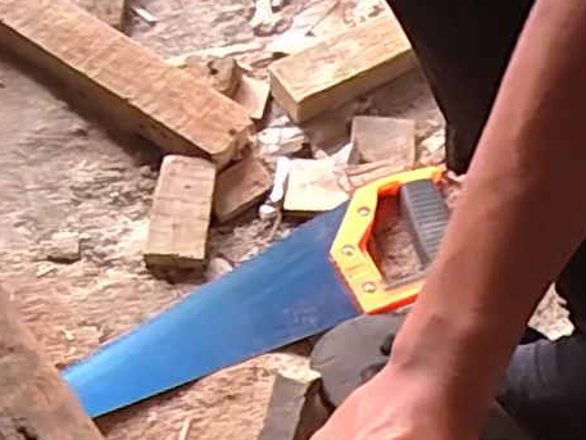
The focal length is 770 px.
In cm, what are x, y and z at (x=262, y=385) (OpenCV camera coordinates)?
(-2.3, 12.6, 58.0)

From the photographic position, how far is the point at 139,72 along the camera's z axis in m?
0.736

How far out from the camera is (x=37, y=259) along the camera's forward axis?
64.1cm

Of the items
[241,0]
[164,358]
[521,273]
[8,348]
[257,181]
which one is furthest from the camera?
[241,0]

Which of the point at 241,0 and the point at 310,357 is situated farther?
the point at 241,0

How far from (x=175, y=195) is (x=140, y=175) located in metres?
0.069

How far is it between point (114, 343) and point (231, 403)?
0.337 feet

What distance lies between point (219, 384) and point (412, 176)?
0.265 m

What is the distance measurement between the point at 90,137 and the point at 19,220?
11.3cm

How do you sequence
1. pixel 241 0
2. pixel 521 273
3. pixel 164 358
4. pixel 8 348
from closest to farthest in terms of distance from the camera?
pixel 8 348 → pixel 521 273 → pixel 164 358 → pixel 241 0

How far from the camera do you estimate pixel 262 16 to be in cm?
85.9

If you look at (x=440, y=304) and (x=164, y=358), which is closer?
(x=440, y=304)

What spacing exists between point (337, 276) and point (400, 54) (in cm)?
25.8

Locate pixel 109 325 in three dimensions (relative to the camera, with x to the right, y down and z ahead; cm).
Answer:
(-14.6, 8.4, 60.3)

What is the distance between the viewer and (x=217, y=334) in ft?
1.952

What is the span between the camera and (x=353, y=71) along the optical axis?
0.759m

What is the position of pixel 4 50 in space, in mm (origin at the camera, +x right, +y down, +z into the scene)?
(-289, -169, 766)

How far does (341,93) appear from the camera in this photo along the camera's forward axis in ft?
2.497

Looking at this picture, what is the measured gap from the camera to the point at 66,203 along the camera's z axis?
0.680 metres

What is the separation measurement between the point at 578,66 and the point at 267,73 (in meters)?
0.496

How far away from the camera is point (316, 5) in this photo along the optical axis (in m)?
0.858

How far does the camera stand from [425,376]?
38.7 centimetres

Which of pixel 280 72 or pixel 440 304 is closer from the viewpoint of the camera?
pixel 440 304
